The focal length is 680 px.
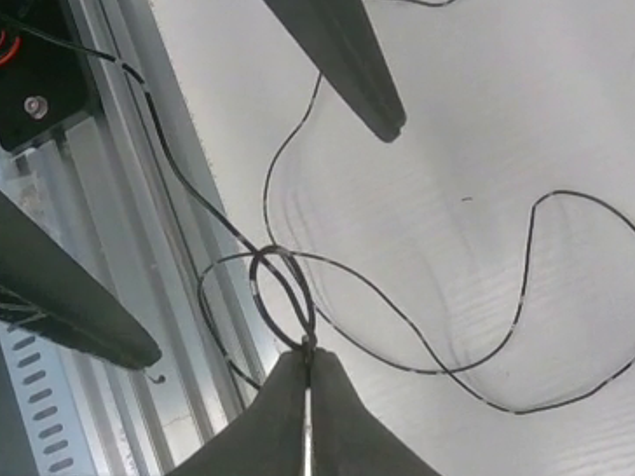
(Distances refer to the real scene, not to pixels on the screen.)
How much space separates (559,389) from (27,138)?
33.4cm

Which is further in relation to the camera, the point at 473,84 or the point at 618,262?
the point at 473,84

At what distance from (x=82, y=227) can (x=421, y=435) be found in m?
0.230

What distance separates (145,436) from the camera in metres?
0.371

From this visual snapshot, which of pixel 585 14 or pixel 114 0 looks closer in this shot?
pixel 585 14

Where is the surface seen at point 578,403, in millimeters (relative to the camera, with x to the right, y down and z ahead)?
(120, 76, 307)

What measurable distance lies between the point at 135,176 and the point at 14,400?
6.07 inches

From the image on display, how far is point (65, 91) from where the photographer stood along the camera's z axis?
413 millimetres

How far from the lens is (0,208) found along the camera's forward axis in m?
0.108

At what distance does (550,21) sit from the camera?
1.110ft

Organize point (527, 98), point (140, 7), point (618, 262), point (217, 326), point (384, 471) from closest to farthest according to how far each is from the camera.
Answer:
point (384, 471) → point (618, 262) → point (527, 98) → point (217, 326) → point (140, 7)

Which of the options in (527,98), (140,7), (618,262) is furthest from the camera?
(140,7)

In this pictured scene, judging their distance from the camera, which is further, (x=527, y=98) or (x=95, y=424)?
(x=95, y=424)

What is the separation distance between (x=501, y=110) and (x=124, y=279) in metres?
0.224

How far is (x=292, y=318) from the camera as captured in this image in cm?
35.9

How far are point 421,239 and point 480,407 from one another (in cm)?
8.7

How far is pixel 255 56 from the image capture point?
1.270 feet

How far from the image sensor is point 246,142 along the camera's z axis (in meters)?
0.380

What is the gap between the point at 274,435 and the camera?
9.6cm

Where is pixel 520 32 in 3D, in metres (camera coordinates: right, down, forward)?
(0.099, -0.100, 0.342)

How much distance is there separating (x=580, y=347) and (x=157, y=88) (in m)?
0.270

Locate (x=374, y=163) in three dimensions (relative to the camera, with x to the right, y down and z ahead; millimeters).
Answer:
(29, -38, 355)

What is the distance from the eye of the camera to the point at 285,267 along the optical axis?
362mm
